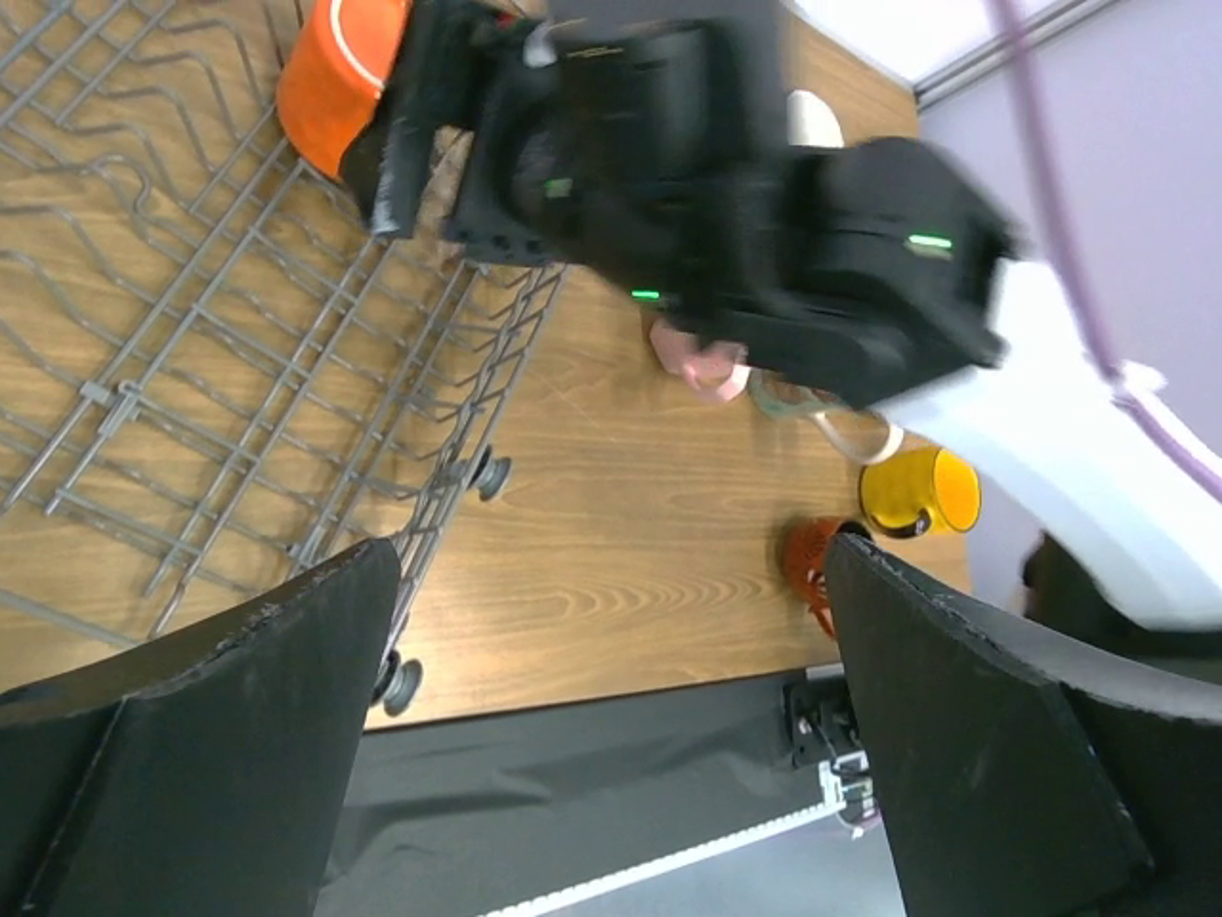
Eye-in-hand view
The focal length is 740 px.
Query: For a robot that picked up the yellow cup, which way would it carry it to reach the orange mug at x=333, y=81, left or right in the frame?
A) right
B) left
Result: B
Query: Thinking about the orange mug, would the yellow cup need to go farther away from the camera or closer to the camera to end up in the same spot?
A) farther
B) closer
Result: B
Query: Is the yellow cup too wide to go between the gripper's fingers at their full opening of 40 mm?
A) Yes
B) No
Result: A
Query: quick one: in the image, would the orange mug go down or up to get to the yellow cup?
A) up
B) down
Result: B
